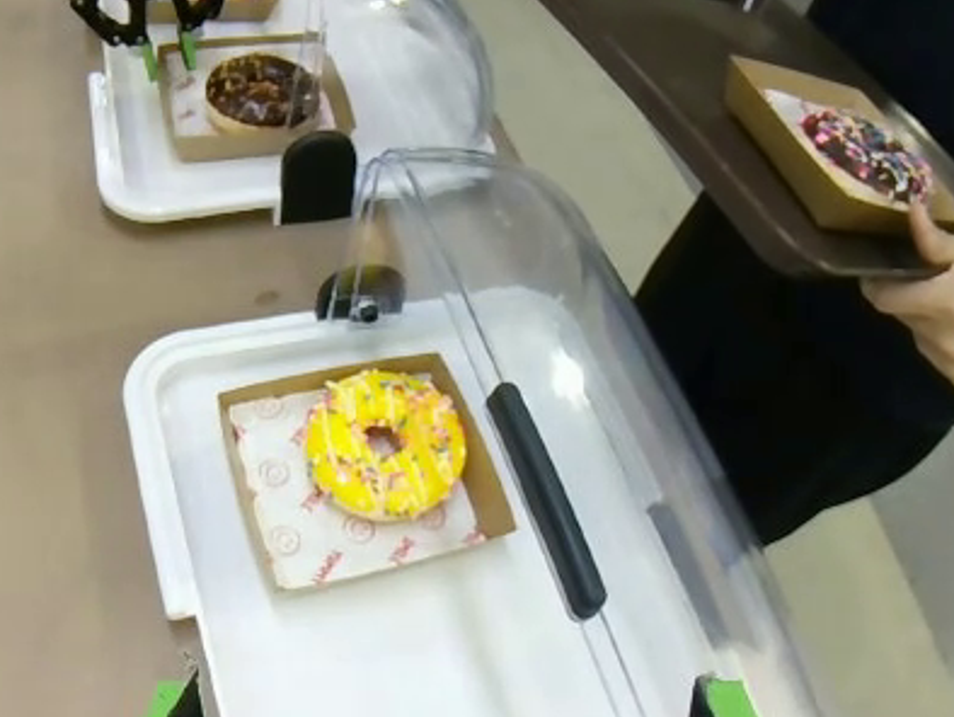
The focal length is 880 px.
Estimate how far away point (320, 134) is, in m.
0.570
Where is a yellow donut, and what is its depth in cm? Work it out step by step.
Position in the image: (388, 408)
Edges: (306, 445), (466, 445)
Apparent span = 466 - 306 = 160 px
Real span: about 9.2 cm
Distance from the camera = focal length * real span / apparent span = 880 * 9.2 / 160 = 50.6 cm
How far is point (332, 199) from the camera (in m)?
0.616
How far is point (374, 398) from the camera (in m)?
0.512
